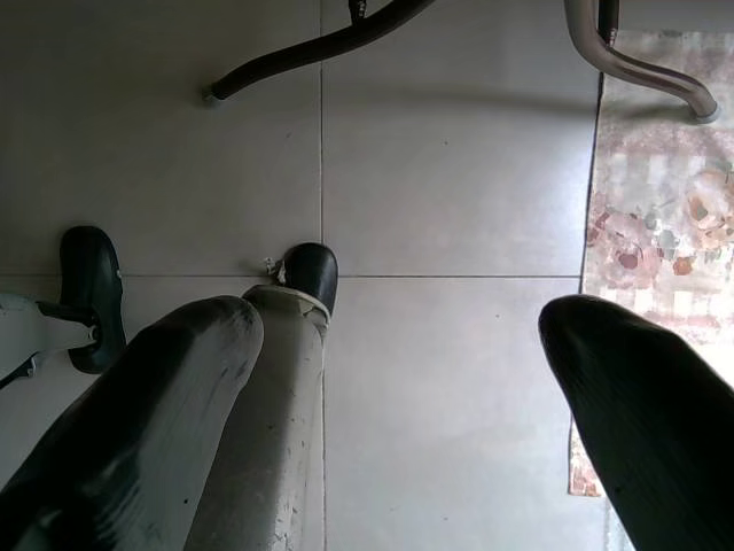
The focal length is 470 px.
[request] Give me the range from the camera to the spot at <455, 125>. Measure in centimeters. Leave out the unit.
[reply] 59.4
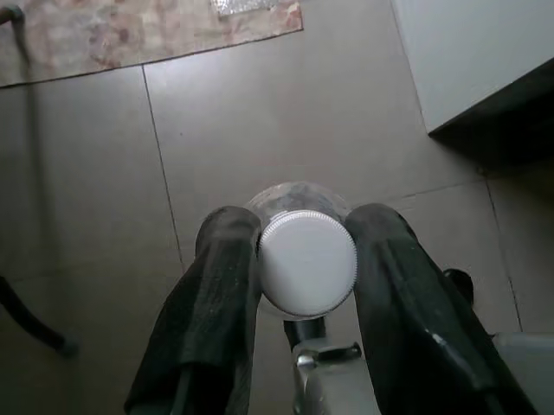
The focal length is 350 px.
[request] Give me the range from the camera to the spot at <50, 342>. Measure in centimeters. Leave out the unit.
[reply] 60.2
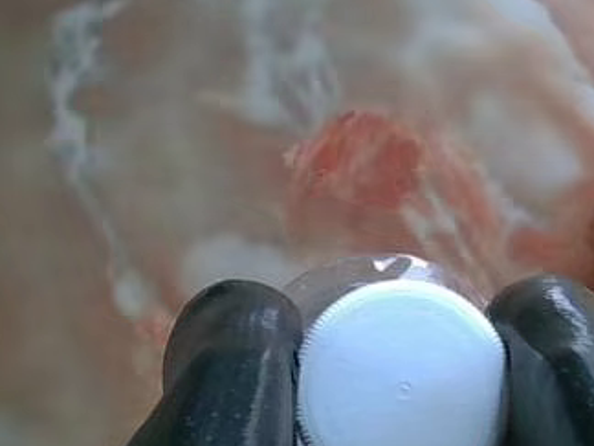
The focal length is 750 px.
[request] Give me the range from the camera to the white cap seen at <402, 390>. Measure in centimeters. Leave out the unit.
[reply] 8.7
